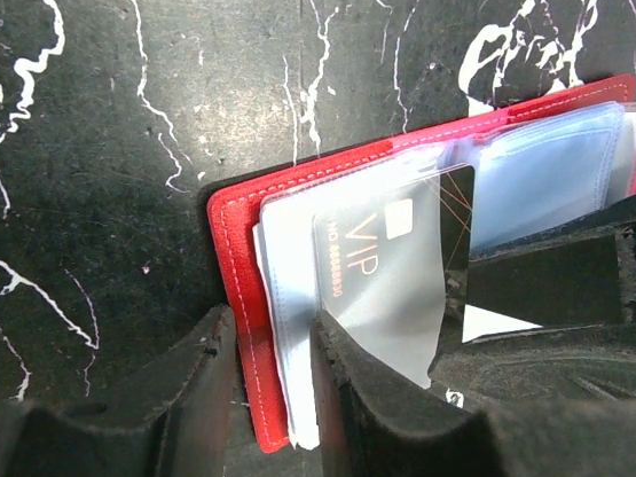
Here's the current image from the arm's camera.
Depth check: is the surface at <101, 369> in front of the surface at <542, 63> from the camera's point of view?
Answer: yep
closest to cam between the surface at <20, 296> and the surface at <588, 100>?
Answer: the surface at <20, 296>
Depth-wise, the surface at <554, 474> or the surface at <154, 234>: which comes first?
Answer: the surface at <554, 474>
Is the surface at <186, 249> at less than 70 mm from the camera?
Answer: nope
